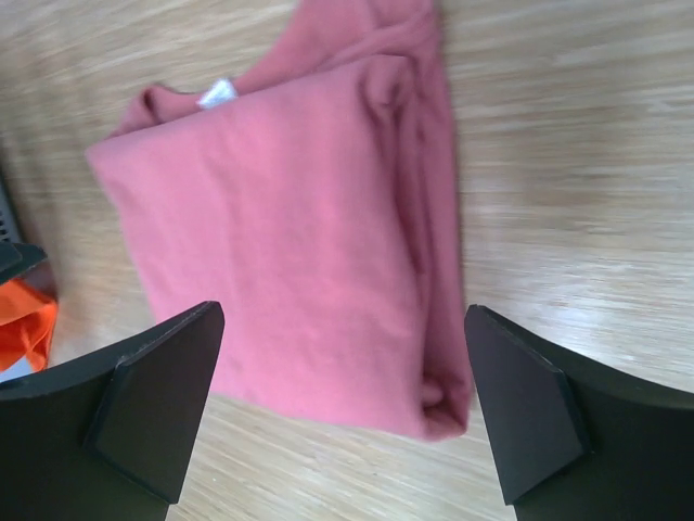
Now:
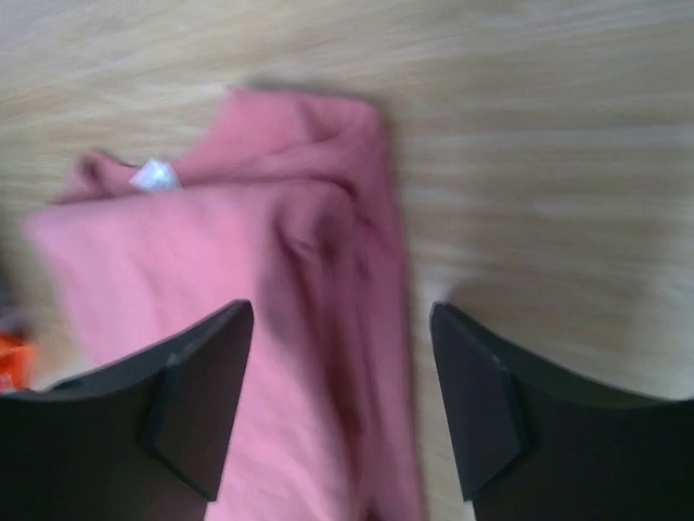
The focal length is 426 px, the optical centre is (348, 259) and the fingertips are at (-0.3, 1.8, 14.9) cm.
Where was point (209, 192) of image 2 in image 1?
[288, 82]
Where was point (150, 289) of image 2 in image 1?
[223, 186]
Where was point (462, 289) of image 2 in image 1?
[502, 140]
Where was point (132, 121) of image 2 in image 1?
[194, 51]
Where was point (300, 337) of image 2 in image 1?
[374, 187]
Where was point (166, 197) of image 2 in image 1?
[243, 97]
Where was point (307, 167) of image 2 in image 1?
[379, 49]
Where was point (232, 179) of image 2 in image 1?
[306, 74]
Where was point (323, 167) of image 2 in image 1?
[394, 46]
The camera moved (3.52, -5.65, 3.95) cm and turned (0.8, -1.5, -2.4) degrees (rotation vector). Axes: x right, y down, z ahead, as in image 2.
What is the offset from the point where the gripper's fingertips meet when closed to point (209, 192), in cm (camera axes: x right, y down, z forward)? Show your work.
Same point in image 1: (288, 82)
Lens distortion: small
With the camera's turn undone = (288, 82) rotated by (-0.8, 1.5, 2.4) degrees = (307, 87)
Disparity in y = 87 − 192 = -105 px
Pixels from centre = 87 − 259 = -172 px
Depth = (focal length × move down − pixels from centre × move ahead) ÷ disparity = (426 × (-5.65) − (-172) × 3.95) ÷ (-105) = (-2406.9 − (-679.4)) ÷ (-105) = -1727.5 ÷ (-105) = 16.5 cm
Right of the camera = (x − centre x) × depth ÷ focal length = (209 − 348) × 16.5 ÷ 426 = -5.4 cm
Down from the camera = (y − centre y) × depth ÷ focal length = (192 − 259) × 16.5 ÷ 426 = -2.6 cm
Offset = (right, down, depth) − fingertips = (-5.4, -2.6, 16.5) − (-0.3, 1.8, 14.9) = (-5.1, -4.4, 1.6) cm
Between the fingers? no
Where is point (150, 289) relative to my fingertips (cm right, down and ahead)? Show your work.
Same point in image 1: (223, 186)
Lens distortion: small
With the camera's turn undone = (223, 186) rotated by (-0.8, 1.5, 2.4) degrees = (238, 188)
Disparity in y = 188 − 289 = -101 px
Pixels from centre = 188 − 259 = -71 px
Depth = (focal length × move down − pixels from centre × move ahead) ÷ disparity = (426 × (-5.65) − (-71) × 3.95) ÷ (-101) = (-2406.9 − (-280.45)) ÷ (-101) = -2126.45 ÷ (-101) = 21.1 cm
Right of the camera = (x − centre x) × depth ÷ focal length = (150 − 348) × 21.1 ÷ 426 = -9.8 cm
Down from the camera = (y − centre y) × depth ÷ focal length = (289 − 259) × 21.1 ÷ 426 = 1.5 cm
Offset = (right, down, depth) − fingertips = (-9.8, 1.5, 21.1) − (-0.3, 1.8, 14.9) = (-9.5, -0.3, 6.2) cm
Between the fingers? no
